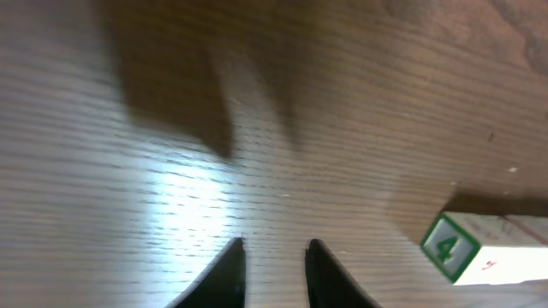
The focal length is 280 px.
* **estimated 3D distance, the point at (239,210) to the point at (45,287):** 0.086 m
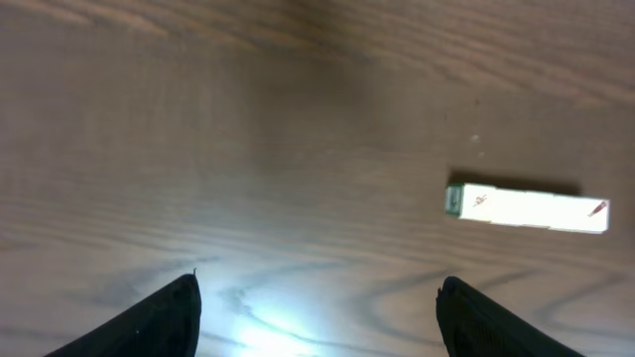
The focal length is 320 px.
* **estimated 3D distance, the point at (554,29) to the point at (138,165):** 0.423 m
